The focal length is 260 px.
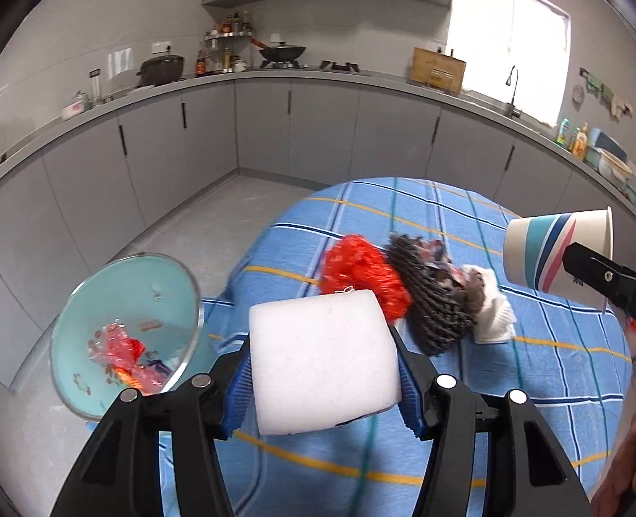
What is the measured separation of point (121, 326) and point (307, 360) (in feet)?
1.10

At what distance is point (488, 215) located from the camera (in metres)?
0.40

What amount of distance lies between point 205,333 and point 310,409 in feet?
0.65

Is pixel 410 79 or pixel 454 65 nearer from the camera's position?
pixel 454 65

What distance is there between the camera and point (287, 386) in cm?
8.3

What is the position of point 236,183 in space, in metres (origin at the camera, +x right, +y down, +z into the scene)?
(-0.579, -0.537, 1.732)

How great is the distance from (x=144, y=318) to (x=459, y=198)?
1.935 feet

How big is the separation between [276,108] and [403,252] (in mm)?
1487

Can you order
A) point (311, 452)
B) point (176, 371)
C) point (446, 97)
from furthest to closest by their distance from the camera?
point (446, 97) > point (176, 371) > point (311, 452)

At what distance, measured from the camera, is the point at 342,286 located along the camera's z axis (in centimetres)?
23.2

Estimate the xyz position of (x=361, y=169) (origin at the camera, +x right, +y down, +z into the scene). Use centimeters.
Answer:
(25.2, -51.9, 143.6)

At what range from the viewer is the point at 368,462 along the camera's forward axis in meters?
0.13

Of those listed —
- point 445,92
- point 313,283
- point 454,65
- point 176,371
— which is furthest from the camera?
point 445,92

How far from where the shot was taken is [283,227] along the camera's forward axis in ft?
1.05

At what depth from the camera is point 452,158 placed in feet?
3.85

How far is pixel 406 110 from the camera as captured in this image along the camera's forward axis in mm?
1117

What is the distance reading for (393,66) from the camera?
4.533ft

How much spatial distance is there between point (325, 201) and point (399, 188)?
0.478 ft

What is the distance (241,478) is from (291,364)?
0.475 ft

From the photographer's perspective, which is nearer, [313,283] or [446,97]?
[313,283]

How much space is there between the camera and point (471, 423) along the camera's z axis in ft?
0.17

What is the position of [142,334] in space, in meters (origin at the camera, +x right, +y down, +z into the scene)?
(-0.292, 0.123, 0.344)

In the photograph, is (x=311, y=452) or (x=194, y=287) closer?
(x=311, y=452)
